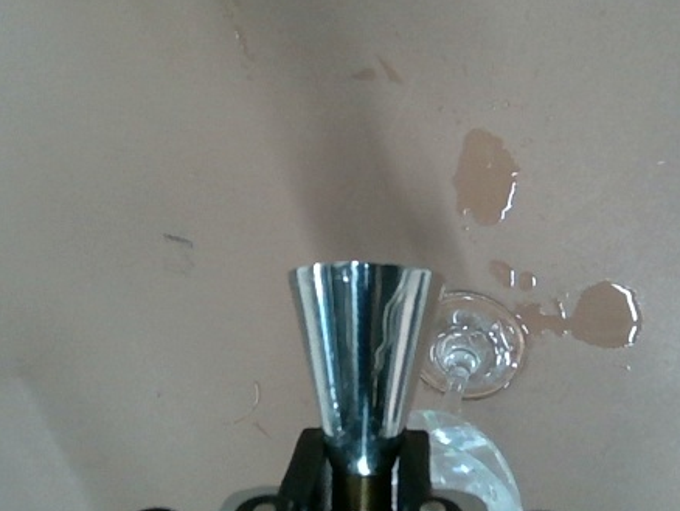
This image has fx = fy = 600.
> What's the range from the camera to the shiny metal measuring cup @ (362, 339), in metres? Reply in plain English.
In camera coordinates, the shiny metal measuring cup @ (362, 339) has a depth of 0.136 m.
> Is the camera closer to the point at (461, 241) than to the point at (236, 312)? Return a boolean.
True
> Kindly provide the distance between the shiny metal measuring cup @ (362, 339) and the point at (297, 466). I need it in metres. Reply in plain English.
A string stretched from the shiny metal measuring cup @ (362, 339) to the point at (297, 466) would measure 0.034 m.
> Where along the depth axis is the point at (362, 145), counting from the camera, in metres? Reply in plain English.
The photo places the point at (362, 145) at a depth of 0.328 m.
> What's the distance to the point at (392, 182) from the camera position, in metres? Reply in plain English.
Looking through the camera, the point at (392, 182) is about 0.329 m away.
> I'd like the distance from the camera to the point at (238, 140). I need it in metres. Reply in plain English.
The camera sees the point at (238, 140) at a depth of 0.350 m.
